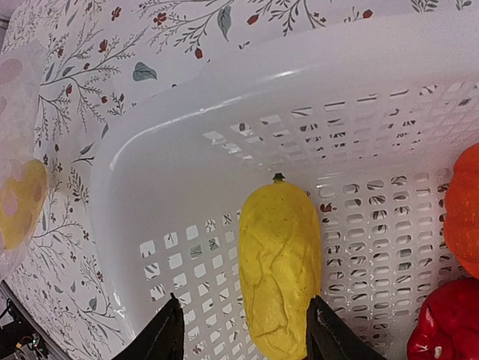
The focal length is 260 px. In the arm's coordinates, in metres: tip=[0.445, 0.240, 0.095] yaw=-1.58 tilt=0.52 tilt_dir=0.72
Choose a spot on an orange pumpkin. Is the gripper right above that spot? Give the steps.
Orange pumpkin: at (461, 223)
Going straight down, the gripper lands at: (265, 279)
Gap right in the image ≈ 0.103 m
Gap up in the image ≈ 0.027 m
Image right, in the arm's axes = (cos(yaw), sin(yaw)) = (cos(-1.58), sin(-1.58)) = (-0.009, -1.000)
Image up, in the arm's axes = (-sin(yaw), cos(yaw)) = (1.000, -0.009)
Move = gap right * image right + gap up * image up = 0.103 * (-0.009, -1.000) + 0.027 * (1.000, -0.009) = (0.026, -0.103) m
Target = tip + move = (0.445, 0.240) + (0.026, -0.103) = (0.471, 0.137) m
Length of the move = sqrt(0.026^2 + (-0.103)^2) = 0.106 m
Lined up (within 0.02 m)? 0.106 >= 0.02, so no
